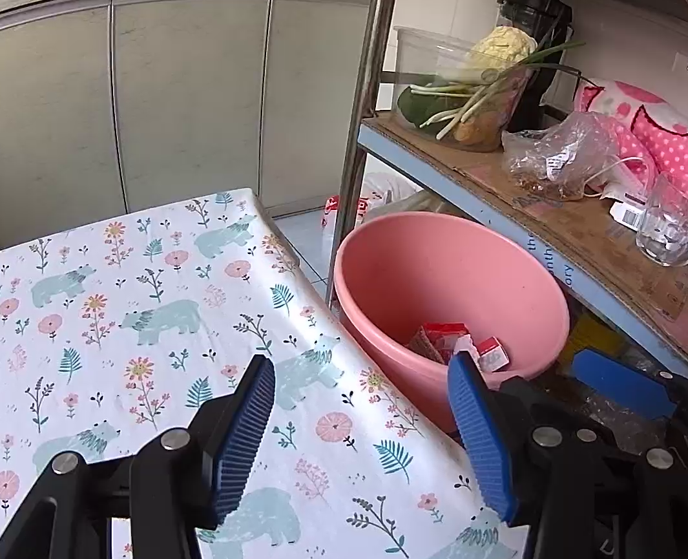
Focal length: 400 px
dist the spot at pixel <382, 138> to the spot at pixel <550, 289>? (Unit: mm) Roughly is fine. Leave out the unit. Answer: 345
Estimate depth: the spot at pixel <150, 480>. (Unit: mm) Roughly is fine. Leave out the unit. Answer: 64
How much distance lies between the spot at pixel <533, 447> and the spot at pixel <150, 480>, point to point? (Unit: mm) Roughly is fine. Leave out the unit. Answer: 77
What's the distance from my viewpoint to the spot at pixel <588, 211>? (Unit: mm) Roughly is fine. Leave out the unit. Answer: 427
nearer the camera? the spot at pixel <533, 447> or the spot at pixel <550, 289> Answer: spot at pixel <533, 447>
